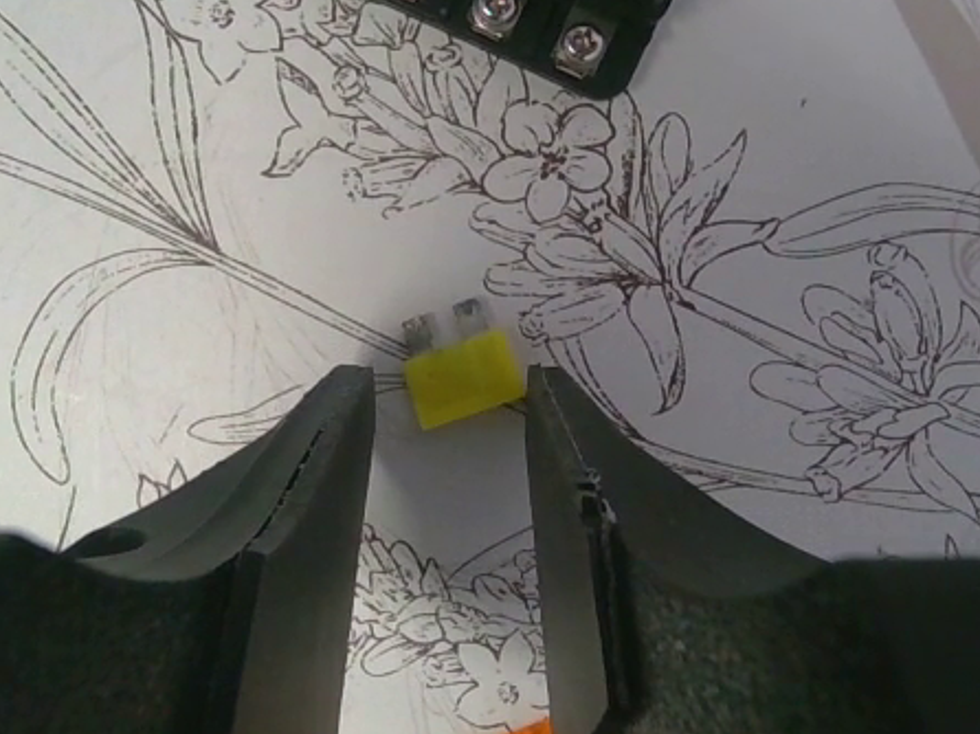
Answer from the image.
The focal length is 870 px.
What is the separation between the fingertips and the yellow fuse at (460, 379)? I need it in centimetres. Something like 0.6 cm.
